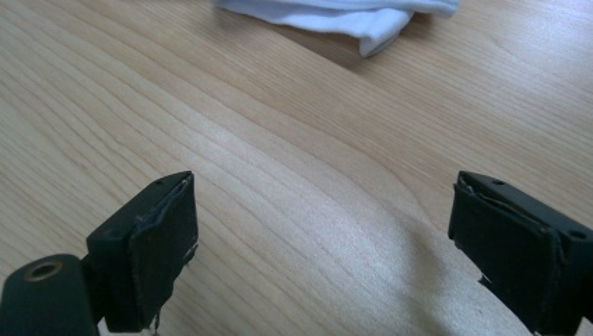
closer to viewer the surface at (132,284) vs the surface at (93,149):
the surface at (132,284)
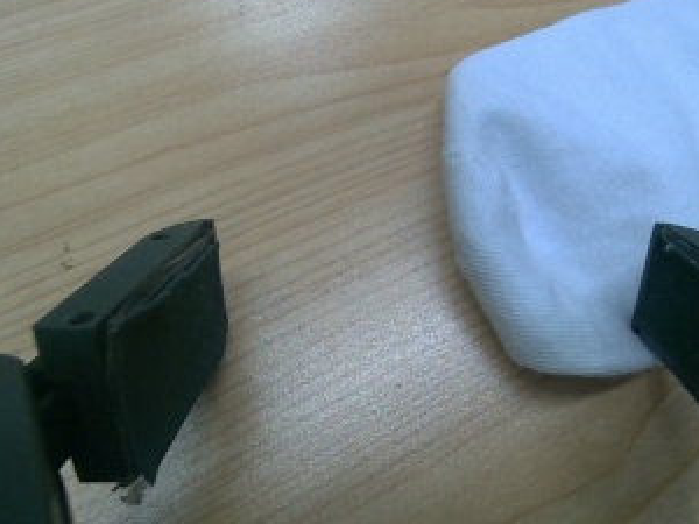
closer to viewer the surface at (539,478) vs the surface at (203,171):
the surface at (539,478)
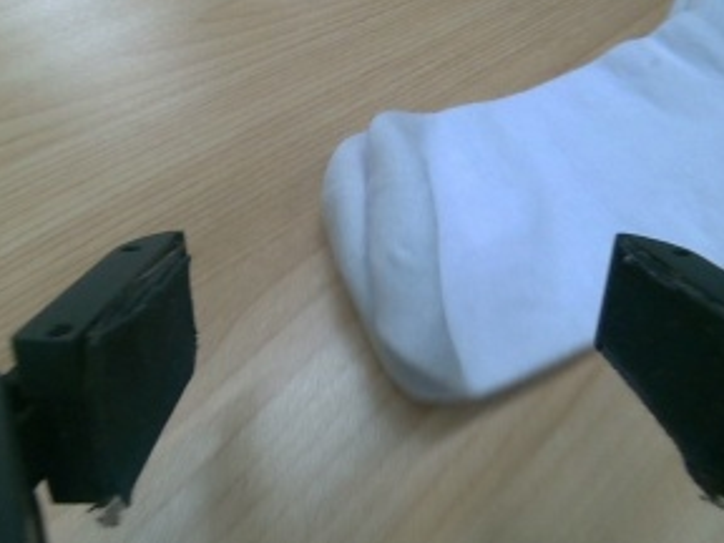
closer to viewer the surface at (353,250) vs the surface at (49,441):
the surface at (49,441)
